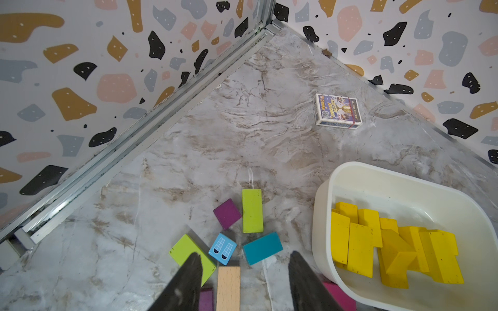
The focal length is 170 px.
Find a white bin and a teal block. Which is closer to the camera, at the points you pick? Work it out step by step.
White bin: pixel (419, 202), depth ≈ 28.7 cm
Teal block: pixel (263, 247), depth ≈ 23.0 cm
Comparison: 23.0 < 28.7
Answer: teal block
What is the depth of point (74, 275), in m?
0.216
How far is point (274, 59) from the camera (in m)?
0.383
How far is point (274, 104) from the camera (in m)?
0.342
